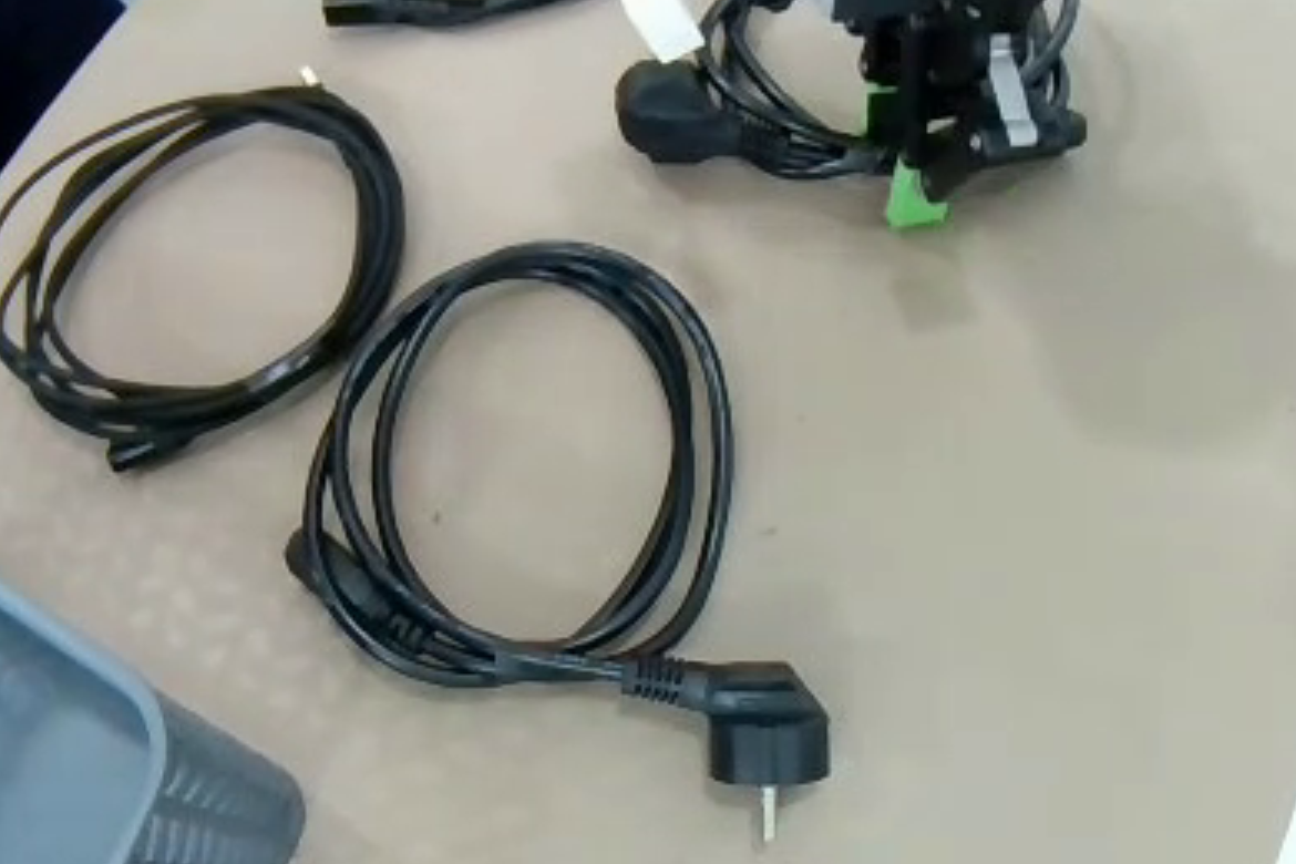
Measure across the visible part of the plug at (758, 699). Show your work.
Physical size ≈ 3.5 cm
Opposite edges: (708, 747), (791, 670)
Size in the image = √((791 − 708)² + (747 − 670)²) = 113 px
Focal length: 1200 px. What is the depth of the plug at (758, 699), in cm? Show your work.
Distance = focal length × physical size / size in the image = 1200 × 3.5 / 113 = 37.2 cm
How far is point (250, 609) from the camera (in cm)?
40.2
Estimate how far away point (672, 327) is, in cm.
42.8
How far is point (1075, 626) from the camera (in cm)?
40.0
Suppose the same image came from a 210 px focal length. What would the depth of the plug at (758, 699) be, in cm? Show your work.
Distance = focal length × physical size / size in the image = 210 × 3.5 / 113 = 6.5 cm
